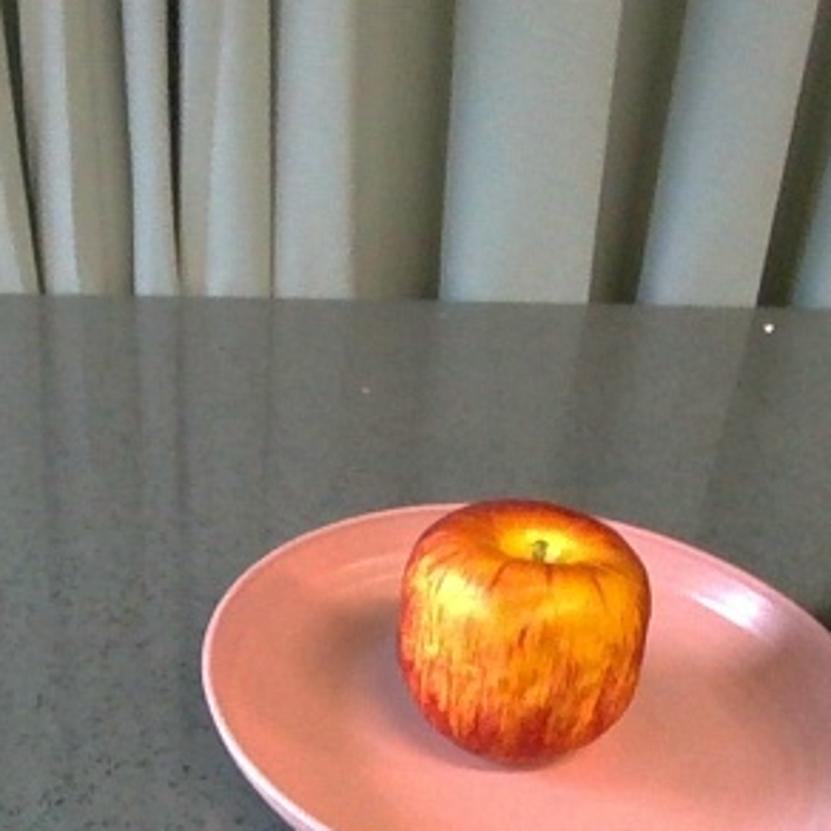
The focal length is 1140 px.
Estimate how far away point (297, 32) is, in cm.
63.4
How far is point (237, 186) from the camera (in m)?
0.68
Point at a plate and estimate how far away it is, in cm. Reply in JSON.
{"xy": [317, 729], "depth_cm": 33.6}
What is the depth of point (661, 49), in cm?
66.6
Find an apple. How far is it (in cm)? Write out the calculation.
Location: (525, 630)
Endpoints: (525, 502), (525, 764)
Size in pixels = 764 - 502 = 262 px
True size: about 7.4 cm
Depth = focal length * true size / size in pixels = 1140 * 7.4 / 262 = 32.2 cm
